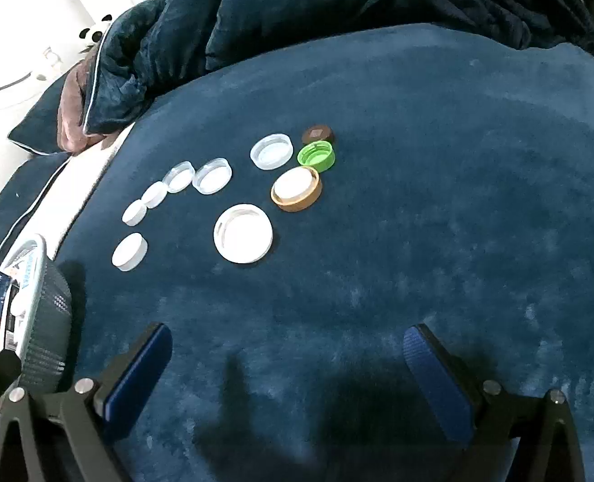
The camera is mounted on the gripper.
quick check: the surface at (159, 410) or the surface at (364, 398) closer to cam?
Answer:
The surface at (364, 398), I think.
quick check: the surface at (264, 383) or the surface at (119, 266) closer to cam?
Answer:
The surface at (264, 383), I think.
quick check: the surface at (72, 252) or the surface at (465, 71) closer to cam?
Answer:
The surface at (465, 71), I think.
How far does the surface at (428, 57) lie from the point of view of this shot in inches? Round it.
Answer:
That's 11 inches.
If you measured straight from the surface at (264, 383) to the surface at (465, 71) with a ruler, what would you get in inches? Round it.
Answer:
My estimate is 15 inches.
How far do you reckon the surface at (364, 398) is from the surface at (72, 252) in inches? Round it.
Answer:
Straight line: 17 inches.
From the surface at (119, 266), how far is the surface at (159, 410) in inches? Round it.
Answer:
Roughly 6 inches.
